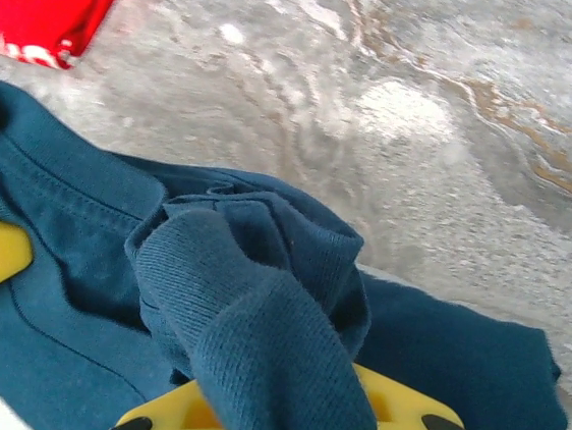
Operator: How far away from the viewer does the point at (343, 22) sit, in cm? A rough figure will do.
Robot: Maybe 26 centimeters.
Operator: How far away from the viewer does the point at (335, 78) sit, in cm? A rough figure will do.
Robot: Maybe 24 centimeters.
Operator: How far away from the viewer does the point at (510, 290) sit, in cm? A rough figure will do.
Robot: Maybe 16 centimeters.
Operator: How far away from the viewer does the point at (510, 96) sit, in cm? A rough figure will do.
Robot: Maybe 19 centimeters.
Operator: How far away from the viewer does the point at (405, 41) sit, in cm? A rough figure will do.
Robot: Maybe 23 centimeters.
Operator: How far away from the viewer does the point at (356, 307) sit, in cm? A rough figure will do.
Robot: Maybe 11 centimeters.
